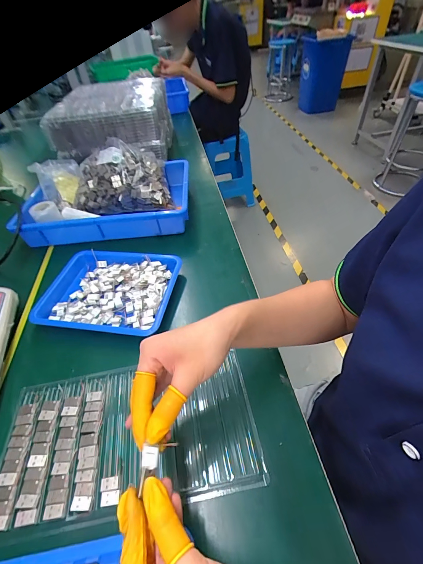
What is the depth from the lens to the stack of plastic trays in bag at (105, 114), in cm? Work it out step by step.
Edge pixels: (39, 124), (172, 122)
Real span parallel to the image plane ≈ 40.8 cm
Apparent span = √((172 − 39)² + (124 − 122)²) = 133 px
Focal length ≈ 280 px
Distance = focal length × real span ÷ apparent span = 280 × 40.8 ÷ 133 = 85.9 cm
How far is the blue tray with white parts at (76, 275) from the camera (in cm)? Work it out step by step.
Edge pixels: (29, 320), (181, 261)
Real span parallel to the image plane ≈ 28.1 cm
Apparent span = √((181 − 29)² + (320 − 261)²) = 163 px
Distance = focal length × real span ÷ apparent span = 280 × 28.1 ÷ 163 = 48.3 cm
